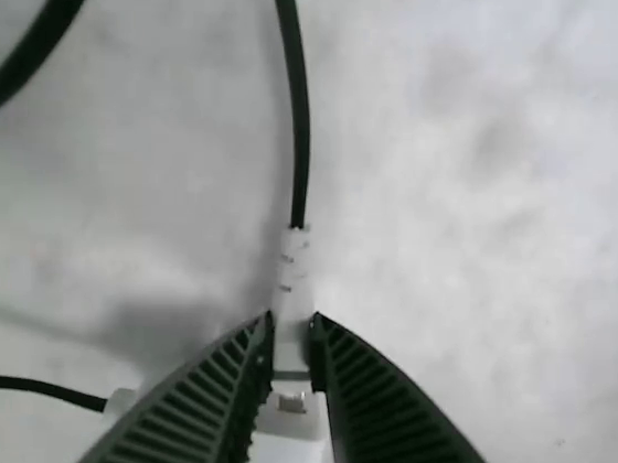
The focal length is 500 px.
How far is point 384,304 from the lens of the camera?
0.417 feet

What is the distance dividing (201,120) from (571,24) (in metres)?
0.07

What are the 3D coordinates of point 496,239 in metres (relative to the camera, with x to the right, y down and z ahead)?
(0.042, 0.002, 0.115)

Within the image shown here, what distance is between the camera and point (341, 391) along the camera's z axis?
0.10 meters

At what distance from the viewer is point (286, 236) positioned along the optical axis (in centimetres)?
12.1

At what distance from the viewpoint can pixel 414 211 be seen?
114mm

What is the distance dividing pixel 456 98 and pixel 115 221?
0.275 feet

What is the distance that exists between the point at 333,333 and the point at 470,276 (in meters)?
0.04

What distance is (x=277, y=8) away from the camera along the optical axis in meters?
0.10

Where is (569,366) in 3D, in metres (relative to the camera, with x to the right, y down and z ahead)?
(0.067, 0.035, 0.130)

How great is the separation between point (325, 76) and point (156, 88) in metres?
0.04

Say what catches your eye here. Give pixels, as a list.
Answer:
- black cord (298, 119)
- white plug (289, 417)

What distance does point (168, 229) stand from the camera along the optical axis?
0.12m

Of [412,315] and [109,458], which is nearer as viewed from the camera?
[109,458]

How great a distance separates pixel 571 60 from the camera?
9.5 centimetres

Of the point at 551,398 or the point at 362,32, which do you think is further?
the point at 551,398

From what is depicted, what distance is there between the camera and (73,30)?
0.10m
